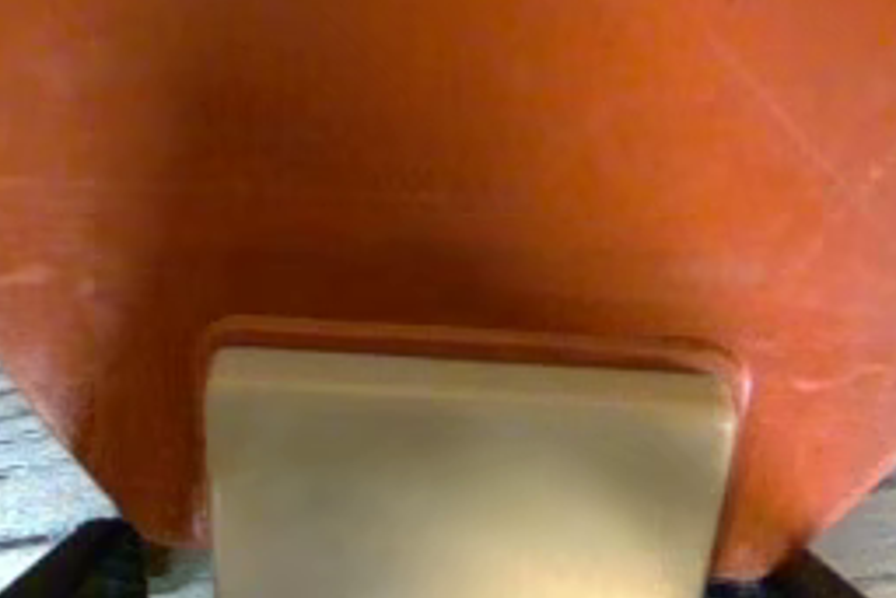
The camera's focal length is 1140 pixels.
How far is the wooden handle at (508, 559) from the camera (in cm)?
7.7
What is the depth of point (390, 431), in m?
0.074
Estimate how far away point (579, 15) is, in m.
0.068
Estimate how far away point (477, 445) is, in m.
0.074
